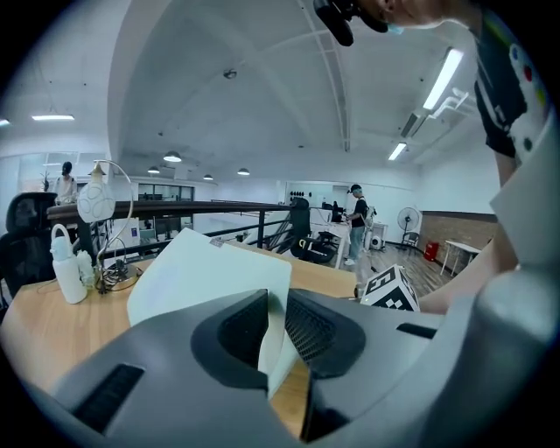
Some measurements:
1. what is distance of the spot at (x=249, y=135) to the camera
about 11.6 feet
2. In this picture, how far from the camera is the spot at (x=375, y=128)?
about 8.3 feet
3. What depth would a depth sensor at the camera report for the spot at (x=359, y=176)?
about 13.4 feet
